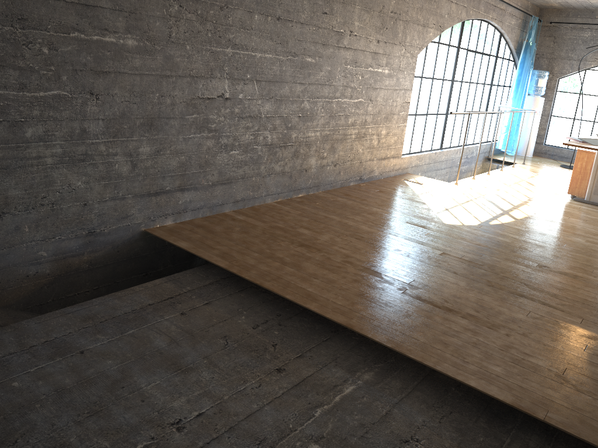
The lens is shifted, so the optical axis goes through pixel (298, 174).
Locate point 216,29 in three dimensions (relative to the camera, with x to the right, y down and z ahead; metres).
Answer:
(-0.55, -0.96, 3.43)

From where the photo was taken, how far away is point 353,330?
7.80 feet

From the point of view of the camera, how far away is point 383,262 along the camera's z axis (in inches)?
128

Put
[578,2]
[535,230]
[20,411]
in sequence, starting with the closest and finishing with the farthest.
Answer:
[20,411]
[535,230]
[578,2]

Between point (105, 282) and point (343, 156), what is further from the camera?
point (343, 156)

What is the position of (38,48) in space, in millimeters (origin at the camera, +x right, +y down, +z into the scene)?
(-1297, -628, 2570)

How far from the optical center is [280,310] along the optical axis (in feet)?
8.65

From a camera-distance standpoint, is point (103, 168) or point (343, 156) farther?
point (343, 156)

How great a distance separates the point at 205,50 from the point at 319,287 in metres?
1.72

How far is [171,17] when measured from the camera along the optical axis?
3.14 metres

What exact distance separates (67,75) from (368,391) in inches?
84.5

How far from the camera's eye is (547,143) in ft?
91.1

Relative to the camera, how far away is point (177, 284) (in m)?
2.80

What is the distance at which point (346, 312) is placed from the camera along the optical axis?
253cm

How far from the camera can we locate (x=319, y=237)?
357cm

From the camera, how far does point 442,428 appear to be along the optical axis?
6.22 ft

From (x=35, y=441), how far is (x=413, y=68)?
5051 mm

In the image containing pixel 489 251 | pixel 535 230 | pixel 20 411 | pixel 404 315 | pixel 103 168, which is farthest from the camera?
pixel 535 230

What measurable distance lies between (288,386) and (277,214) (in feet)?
6.63

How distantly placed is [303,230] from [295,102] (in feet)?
3.79

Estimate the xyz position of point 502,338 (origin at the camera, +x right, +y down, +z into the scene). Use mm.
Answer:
(967, 783, 2450)

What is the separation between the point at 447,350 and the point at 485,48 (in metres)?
31.6

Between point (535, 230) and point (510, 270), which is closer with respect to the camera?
point (510, 270)
